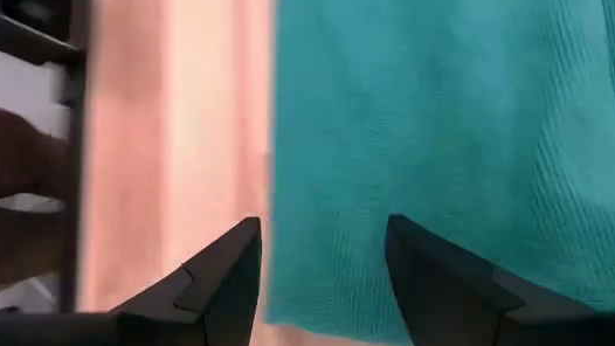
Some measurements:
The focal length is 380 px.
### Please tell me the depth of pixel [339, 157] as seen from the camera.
roughly 0.141m

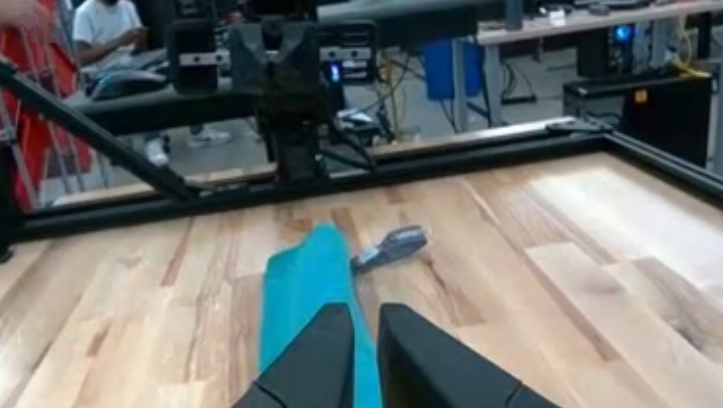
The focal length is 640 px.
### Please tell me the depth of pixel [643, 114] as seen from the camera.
roughly 2.522m

